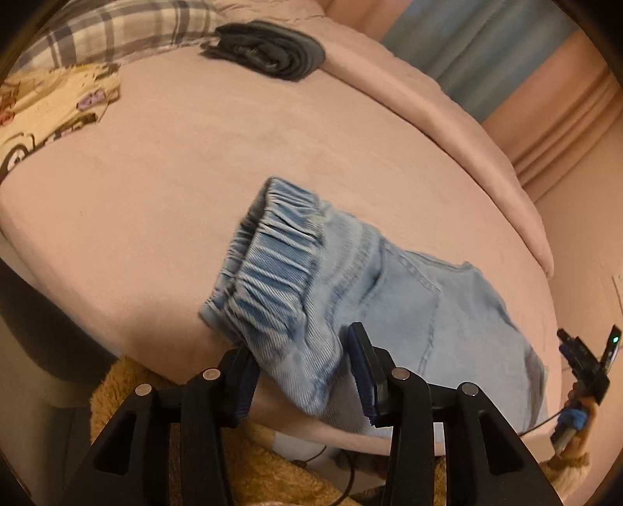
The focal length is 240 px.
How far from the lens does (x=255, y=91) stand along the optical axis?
0.976ft

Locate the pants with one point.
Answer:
(350, 295)

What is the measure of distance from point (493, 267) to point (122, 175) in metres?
0.576

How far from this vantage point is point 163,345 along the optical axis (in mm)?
122

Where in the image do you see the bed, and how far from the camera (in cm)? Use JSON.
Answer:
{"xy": [194, 194], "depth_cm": 17.6}

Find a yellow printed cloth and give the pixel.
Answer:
(51,104)

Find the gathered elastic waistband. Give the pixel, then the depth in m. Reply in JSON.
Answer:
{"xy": [272, 253], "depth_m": 0.113}

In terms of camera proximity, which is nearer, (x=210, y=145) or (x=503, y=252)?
(x=210, y=145)

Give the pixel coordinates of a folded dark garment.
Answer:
(269, 54)

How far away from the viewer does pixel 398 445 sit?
44 millimetres

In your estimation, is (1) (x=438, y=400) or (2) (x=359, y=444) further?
(2) (x=359, y=444)

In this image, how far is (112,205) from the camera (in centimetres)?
13.9

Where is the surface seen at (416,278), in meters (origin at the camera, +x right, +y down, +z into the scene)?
(0.088, 0.012, 0.185)

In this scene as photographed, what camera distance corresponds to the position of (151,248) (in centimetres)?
14.3

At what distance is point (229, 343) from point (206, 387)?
0.249 feet

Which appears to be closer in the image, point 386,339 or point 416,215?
point 386,339

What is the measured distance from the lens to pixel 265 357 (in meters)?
0.092

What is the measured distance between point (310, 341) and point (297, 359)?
11mm

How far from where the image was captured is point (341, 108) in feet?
1.264

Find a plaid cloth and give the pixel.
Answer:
[109,30]

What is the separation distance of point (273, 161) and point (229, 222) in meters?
0.095

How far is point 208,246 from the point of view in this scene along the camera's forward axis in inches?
6.39

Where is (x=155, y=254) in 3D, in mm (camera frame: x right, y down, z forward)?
(-108, -6, 143)
